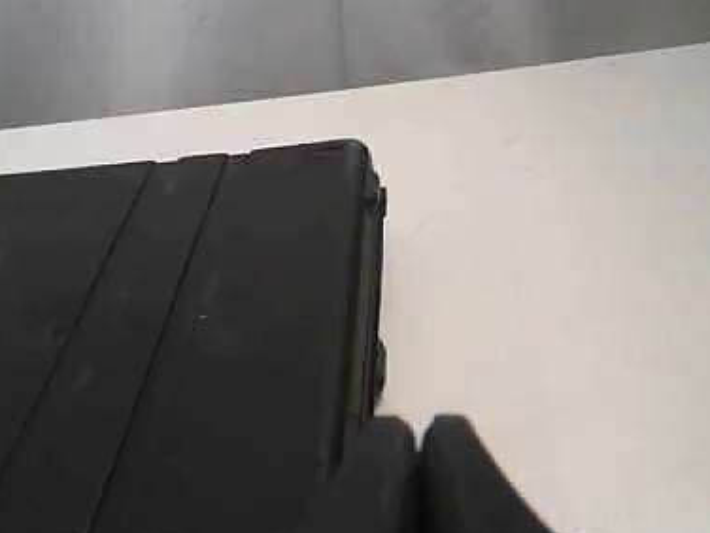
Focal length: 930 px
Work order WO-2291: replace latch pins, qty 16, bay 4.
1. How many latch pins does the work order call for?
It calls for 16 latch pins.
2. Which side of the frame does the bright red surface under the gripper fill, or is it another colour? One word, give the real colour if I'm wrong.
White
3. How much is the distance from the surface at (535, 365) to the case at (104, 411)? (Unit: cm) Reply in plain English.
About 17.8 cm apart.
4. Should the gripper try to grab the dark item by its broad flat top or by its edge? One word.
Edge
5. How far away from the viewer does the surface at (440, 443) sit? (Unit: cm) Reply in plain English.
10.6 cm.
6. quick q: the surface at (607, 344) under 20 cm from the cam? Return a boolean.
false
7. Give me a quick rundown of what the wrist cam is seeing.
A dark, hard-looking case with grooves across its lid sits on a pale, plain surface, running off the left side of the view. Two dark gripper fingers poke in at the bottom, and there's a grey area along the top.
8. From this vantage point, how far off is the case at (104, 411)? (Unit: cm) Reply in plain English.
Maybe 32.4 cm.
